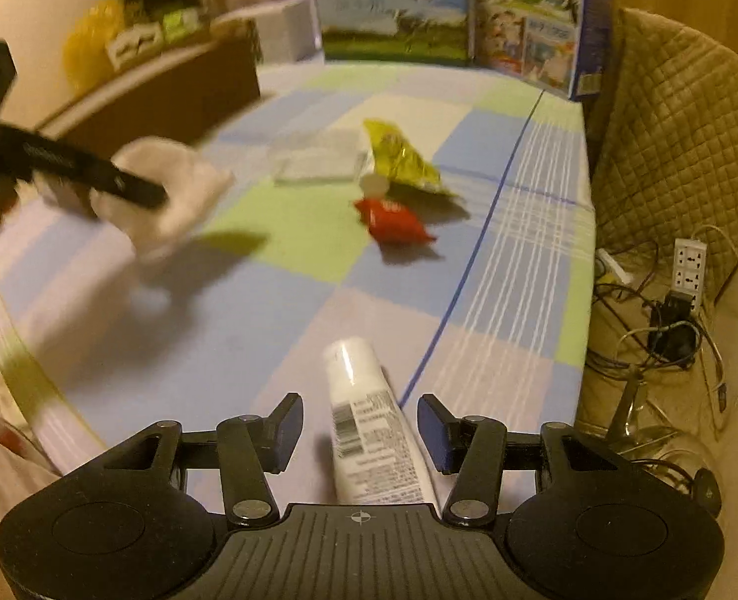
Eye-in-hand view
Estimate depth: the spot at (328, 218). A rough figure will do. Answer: about 0.30 meters
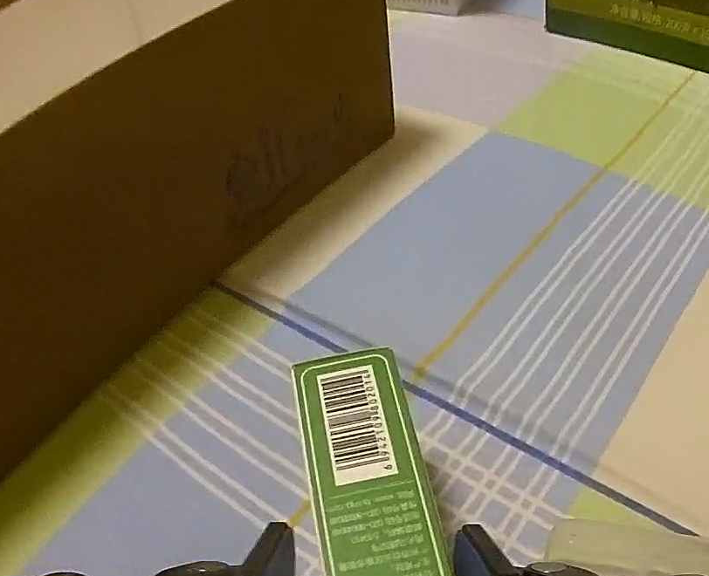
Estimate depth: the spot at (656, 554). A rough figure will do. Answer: about 0.18 meters
